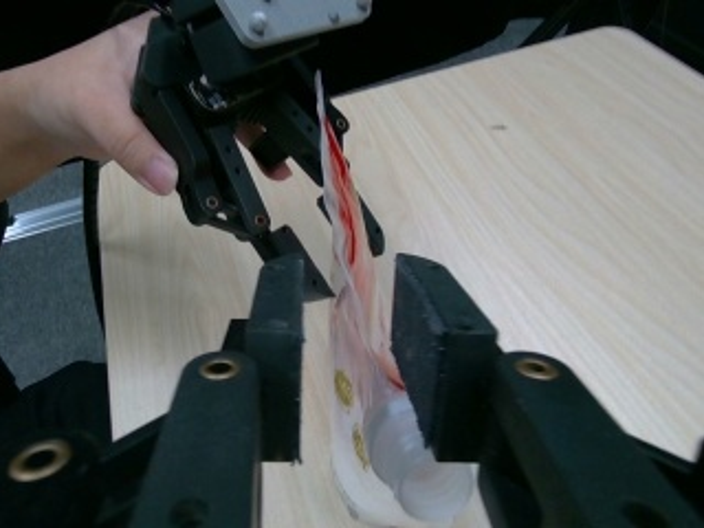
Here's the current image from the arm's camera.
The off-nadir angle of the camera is 36 deg.
